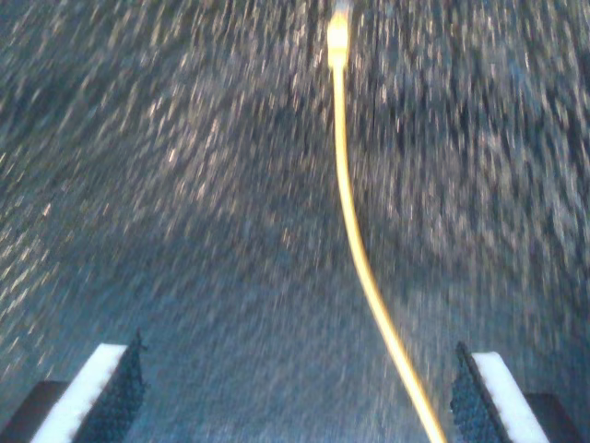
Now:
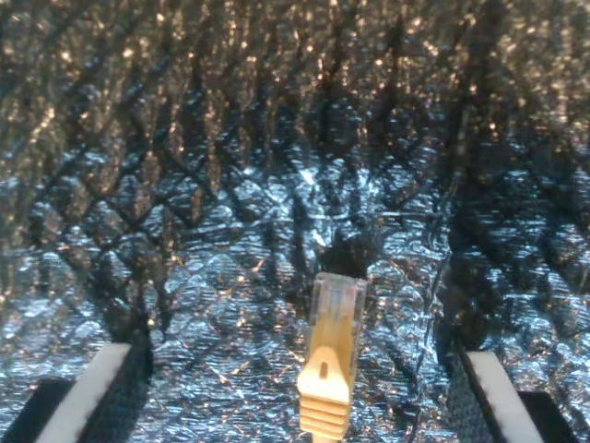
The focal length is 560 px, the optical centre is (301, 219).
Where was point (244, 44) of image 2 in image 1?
out of view
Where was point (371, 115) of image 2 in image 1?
out of view
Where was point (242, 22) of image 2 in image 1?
out of view
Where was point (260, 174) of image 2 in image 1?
out of view
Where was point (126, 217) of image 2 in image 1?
out of view
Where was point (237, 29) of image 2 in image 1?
out of view
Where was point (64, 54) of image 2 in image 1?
out of view
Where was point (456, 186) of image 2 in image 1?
out of view
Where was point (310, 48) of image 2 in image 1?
out of view
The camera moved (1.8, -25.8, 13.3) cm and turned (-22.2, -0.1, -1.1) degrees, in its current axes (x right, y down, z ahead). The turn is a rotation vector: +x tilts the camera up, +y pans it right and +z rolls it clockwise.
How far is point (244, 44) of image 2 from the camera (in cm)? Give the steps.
In image 1: out of view, so can't triangulate
Estimated depth ≈ 11.3 cm
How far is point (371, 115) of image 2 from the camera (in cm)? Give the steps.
In image 1: out of view, so can't triangulate
Estimated depth ≈ 11.7 cm
